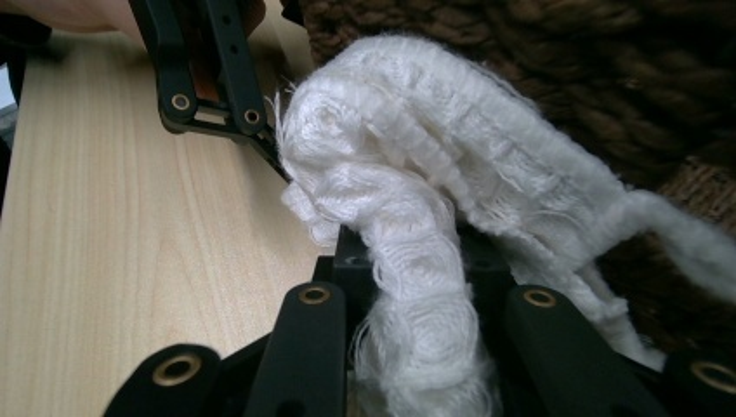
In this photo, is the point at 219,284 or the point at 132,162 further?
the point at 132,162

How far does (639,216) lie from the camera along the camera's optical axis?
7.4 centimetres

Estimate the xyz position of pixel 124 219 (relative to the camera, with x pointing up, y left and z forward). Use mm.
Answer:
(-5, 107, 165)

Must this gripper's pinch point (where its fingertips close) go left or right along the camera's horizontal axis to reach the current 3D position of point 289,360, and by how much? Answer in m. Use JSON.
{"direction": "left", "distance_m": 0.020}

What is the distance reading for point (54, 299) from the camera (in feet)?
0.480

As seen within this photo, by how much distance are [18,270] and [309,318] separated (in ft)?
0.529

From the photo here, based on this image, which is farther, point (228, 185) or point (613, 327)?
point (228, 185)

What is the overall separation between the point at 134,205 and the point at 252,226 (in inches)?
2.27

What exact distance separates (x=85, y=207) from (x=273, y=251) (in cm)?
9.3

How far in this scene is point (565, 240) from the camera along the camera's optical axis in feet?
0.277

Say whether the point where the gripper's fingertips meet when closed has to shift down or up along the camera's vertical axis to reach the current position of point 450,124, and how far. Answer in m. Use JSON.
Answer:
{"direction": "up", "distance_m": 0.024}

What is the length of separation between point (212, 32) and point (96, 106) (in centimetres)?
12.8

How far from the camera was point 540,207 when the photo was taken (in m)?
0.082

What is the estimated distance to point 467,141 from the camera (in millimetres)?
80

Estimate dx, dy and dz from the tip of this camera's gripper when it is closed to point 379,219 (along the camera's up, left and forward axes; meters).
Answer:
(0.004, 0.006, -0.030)

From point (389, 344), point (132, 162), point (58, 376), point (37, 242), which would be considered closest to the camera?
point (389, 344)

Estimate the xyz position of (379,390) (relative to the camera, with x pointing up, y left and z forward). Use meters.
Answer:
(-0.034, -0.002, 0.071)

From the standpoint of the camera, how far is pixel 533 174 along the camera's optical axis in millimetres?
79

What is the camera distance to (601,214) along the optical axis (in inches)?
3.10

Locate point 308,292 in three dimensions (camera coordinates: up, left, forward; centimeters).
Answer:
(-1.6, 1.1, 7.2)

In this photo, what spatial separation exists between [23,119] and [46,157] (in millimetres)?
39

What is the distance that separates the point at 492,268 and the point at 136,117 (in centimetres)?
20.4

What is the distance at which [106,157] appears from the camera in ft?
0.611

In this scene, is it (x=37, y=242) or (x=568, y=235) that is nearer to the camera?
(x=568, y=235)

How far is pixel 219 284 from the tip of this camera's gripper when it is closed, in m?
0.078

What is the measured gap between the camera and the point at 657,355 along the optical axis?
9.1 centimetres

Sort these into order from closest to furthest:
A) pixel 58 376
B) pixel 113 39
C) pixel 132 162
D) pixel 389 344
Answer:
pixel 389 344, pixel 58 376, pixel 132 162, pixel 113 39
